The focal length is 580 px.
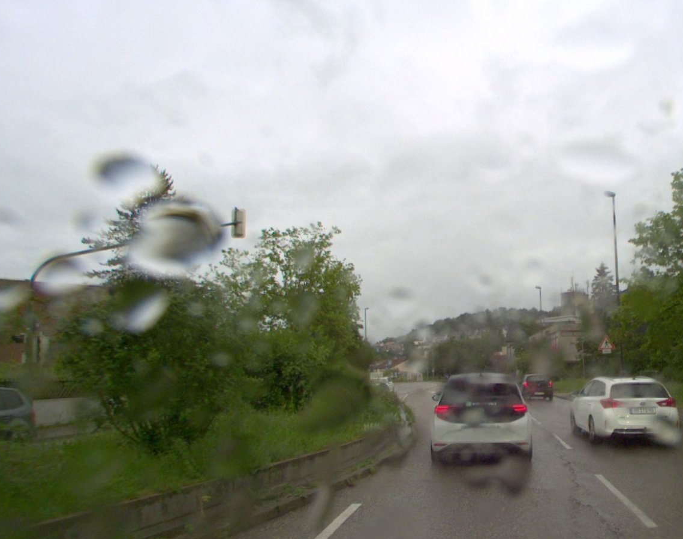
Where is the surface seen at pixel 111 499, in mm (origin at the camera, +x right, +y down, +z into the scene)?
(-1906, 1970, 5382)

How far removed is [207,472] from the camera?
21.3 ft

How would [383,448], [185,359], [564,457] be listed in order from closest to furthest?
[185,359] → [564,457] → [383,448]

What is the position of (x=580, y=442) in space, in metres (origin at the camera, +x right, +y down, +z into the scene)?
(5.12, 3.64, 11.50)

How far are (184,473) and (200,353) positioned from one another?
6.88 ft

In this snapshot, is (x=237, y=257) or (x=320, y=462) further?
(x=237, y=257)

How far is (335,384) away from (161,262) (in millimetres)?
40350

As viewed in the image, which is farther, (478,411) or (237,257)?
(237,257)

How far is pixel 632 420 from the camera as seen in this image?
32.9 feet

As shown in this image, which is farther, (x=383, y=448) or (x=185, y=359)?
(x=383, y=448)

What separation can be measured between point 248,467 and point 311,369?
613 centimetres

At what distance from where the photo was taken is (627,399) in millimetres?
10144

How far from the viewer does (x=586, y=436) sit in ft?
40.7

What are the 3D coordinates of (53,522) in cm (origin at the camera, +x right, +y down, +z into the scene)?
(-214, 195, 491)

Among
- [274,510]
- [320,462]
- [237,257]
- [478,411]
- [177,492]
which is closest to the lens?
[177,492]

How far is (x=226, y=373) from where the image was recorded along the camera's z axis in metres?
7.74

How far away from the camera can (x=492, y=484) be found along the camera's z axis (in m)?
7.48

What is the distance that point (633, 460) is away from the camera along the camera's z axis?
956cm

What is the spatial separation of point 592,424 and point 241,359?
24.7 ft

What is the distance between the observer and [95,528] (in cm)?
510

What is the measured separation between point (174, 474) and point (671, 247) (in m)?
21.2

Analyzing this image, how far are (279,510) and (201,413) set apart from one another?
5.57 ft

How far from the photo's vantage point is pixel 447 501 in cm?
858
